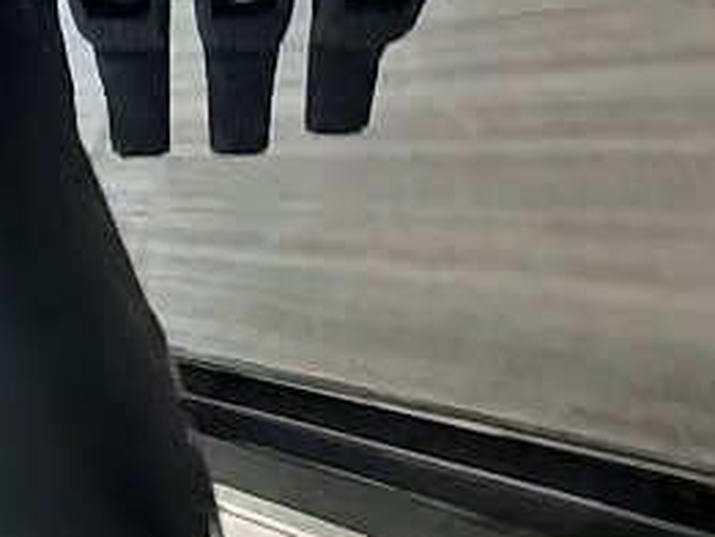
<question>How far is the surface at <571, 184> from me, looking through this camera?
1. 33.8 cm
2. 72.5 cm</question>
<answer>2</answer>
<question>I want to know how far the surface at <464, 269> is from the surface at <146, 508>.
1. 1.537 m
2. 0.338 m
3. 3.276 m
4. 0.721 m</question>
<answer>4</answer>
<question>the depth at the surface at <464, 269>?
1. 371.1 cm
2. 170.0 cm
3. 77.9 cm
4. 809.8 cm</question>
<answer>3</answer>
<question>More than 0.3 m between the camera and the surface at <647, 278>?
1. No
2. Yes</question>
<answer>2</answer>
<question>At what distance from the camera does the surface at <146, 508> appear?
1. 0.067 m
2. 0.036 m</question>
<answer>1</answer>
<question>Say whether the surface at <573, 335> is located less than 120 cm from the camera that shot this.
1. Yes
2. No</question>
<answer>1</answer>
